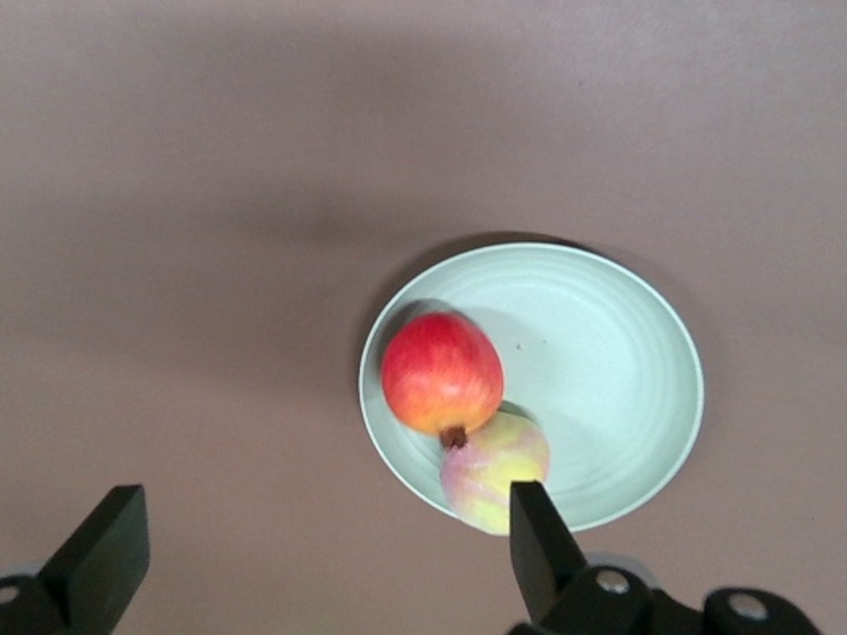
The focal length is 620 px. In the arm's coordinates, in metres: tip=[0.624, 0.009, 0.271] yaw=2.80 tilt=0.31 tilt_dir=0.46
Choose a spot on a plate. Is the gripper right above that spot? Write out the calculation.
Plate: at (607, 362)
Where the gripper would land: (436, 229)
Error right in the picture ≈ 0.117 m
Error up in the picture ≈ -0.084 m
Picture right, in the arm's axes = (cos(yaw), sin(yaw)) = (cos(2.80), sin(2.80)) = (-0.942, 0.335)
Picture up, in the arm's axes = (-sin(yaw), cos(yaw)) = (-0.335, -0.942)
Move = error right * picture right + error up * picture up = 0.117 * (-0.942, 0.335) + (-0.084) * (-0.335, -0.942) = (-0.082, 0.118) m
Target = tip + move = (0.624, 0.009) + (-0.082, 0.118) = (0.542, 0.127) m
Length of the move = sqrt((-0.082)^2 + 0.118^2) = 0.144 m
Lined up (within 0.02 m)? 0.144 >= 0.02, so no
